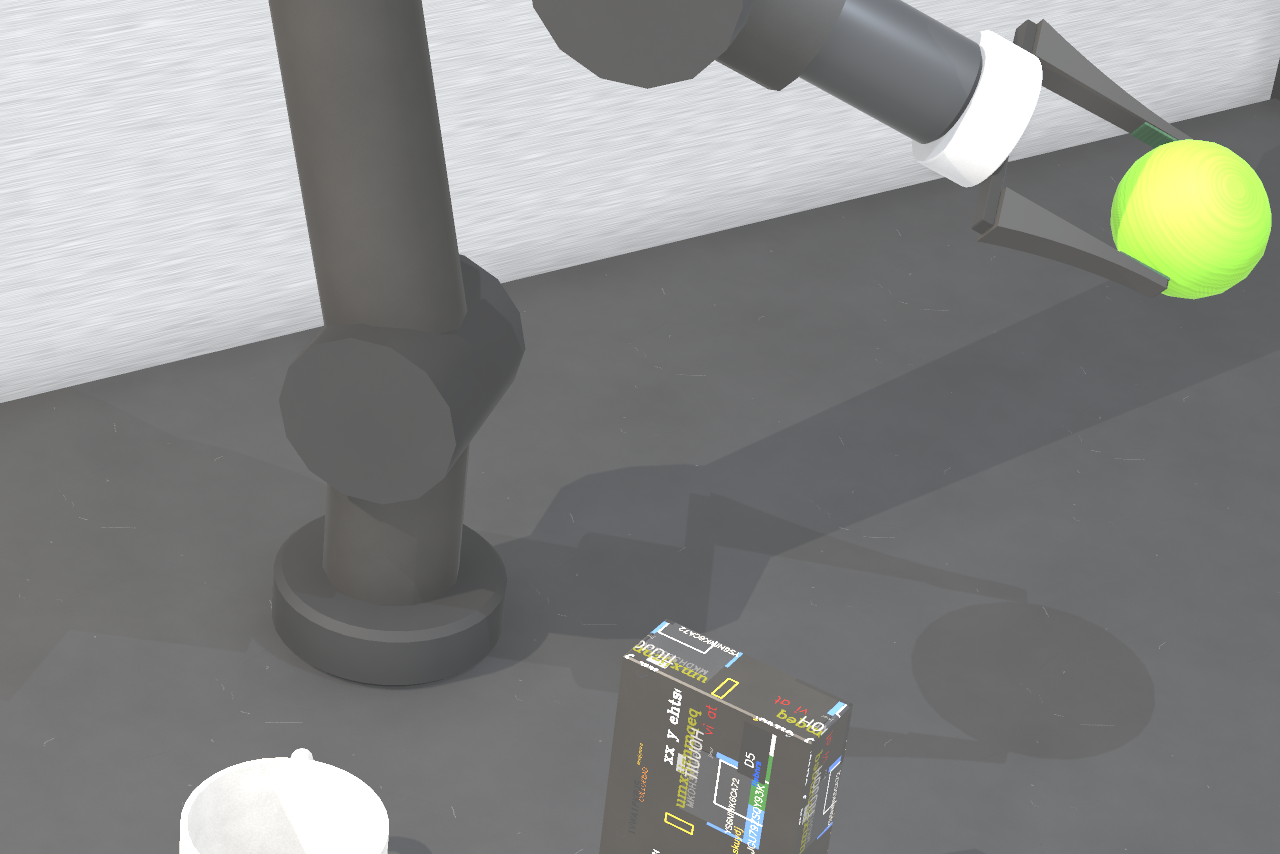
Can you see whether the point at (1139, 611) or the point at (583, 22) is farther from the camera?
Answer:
the point at (1139, 611)
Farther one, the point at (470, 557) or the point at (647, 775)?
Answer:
the point at (470, 557)
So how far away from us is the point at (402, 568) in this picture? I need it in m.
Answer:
1.6 m
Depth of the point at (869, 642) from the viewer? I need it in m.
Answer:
1.6 m
